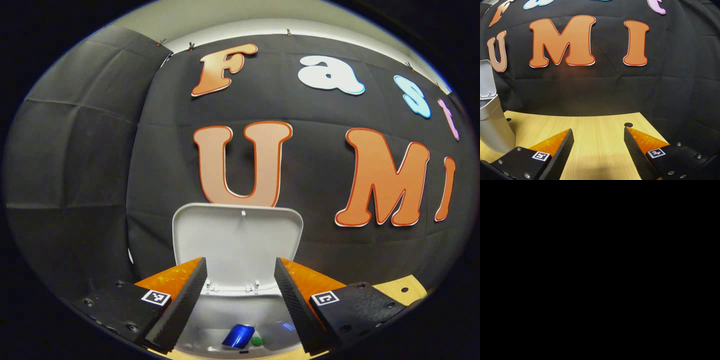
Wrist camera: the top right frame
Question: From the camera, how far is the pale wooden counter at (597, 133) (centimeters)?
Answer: 51.4cm

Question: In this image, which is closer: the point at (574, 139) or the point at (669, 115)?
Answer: The point at (574, 139)

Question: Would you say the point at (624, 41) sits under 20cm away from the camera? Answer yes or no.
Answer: No

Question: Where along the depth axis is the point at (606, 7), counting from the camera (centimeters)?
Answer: 38.9cm

